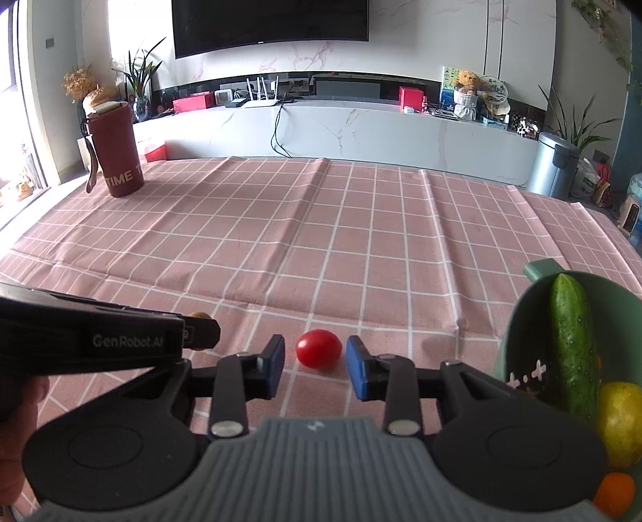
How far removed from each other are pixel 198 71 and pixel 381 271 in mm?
2071

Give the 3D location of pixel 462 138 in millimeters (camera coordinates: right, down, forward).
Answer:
(803, -727, 1405)

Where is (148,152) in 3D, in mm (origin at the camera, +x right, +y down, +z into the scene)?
(-1053, -740, 1572)

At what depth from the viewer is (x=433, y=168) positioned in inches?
60.93

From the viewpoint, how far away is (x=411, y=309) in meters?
0.240

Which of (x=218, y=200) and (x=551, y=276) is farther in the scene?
(x=218, y=200)

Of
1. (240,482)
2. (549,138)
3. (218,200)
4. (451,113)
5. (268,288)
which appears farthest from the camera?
(451,113)

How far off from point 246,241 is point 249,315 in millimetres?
106

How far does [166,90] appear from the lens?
5.639 feet

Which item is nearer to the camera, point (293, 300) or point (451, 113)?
point (293, 300)

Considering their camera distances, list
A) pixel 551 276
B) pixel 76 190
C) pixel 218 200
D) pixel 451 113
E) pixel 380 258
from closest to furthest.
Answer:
pixel 551 276 < pixel 380 258 < pixel 218 200 < pixel 76 190 < pixel 451 113

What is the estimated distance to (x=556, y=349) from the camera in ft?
0.429

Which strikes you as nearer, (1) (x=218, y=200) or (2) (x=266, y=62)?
(1) (x=218, y=200)

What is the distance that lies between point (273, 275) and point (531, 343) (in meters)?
0.218

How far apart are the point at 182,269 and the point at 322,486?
0.925ft

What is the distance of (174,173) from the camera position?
19.46 inches

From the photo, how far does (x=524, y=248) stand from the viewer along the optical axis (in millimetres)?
308

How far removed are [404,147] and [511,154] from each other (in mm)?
657

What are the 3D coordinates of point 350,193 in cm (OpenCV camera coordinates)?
(4.6, -10.5, 40.3)

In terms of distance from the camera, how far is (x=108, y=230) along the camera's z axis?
35.3cm

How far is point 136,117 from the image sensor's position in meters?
1.649

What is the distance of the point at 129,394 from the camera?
6.9 cm

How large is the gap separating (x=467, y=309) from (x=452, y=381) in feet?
0.609
